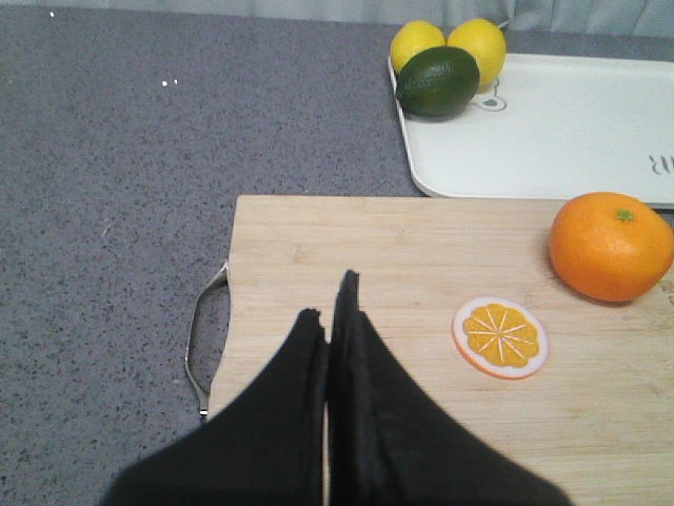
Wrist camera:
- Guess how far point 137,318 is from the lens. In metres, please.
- 0.328 metres from the camera.
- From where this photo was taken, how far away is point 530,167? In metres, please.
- Roughly 0.473 metres.
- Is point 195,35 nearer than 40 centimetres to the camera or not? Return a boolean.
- False
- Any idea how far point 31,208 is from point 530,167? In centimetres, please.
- They're about 41.6 centimetres apart.
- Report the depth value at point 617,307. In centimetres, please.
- That's 34.8 centimetres.
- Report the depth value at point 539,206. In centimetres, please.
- Somewhere near 41.6 centimetres.
